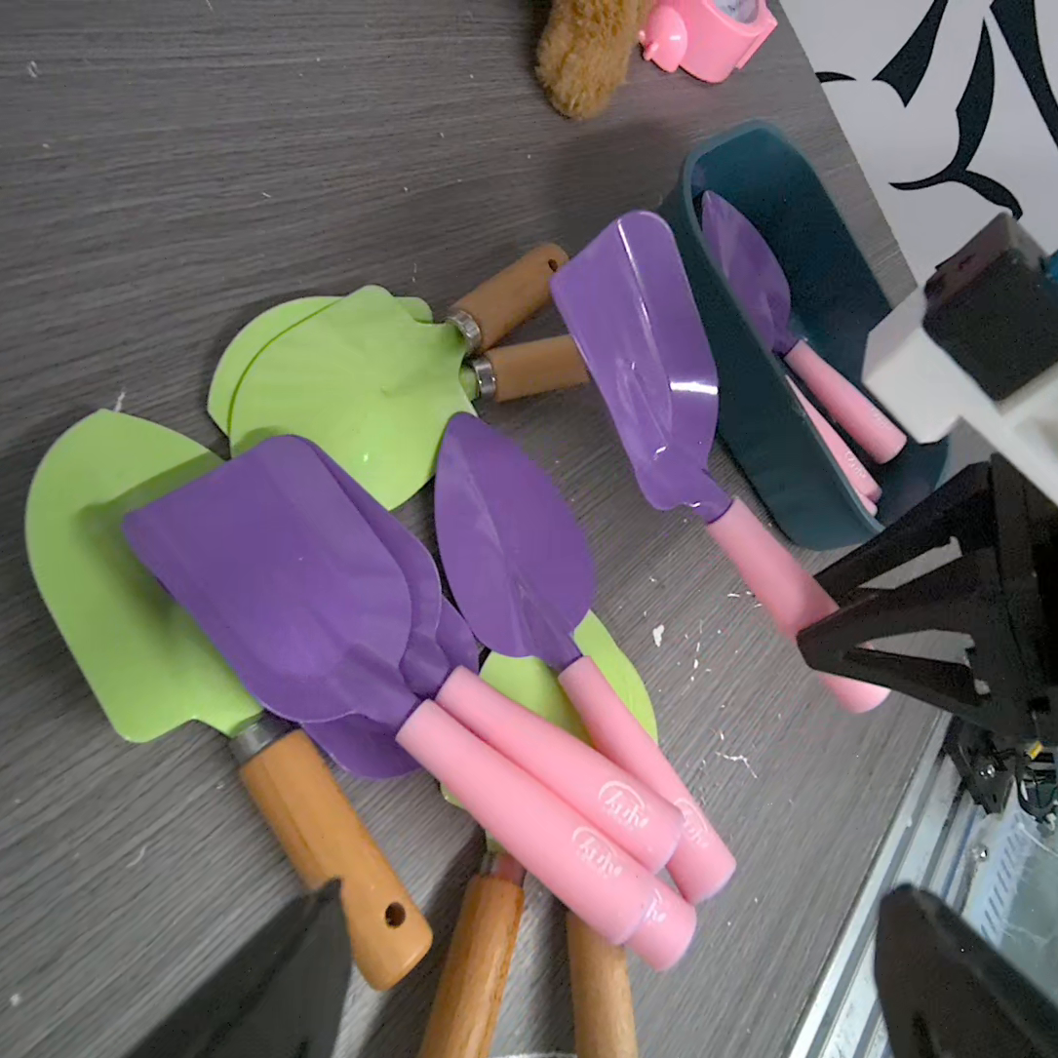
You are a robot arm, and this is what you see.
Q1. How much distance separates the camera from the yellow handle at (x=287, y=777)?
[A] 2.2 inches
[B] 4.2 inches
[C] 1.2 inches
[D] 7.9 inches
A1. [D]

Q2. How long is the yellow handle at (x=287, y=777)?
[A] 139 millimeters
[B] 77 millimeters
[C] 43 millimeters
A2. [B]

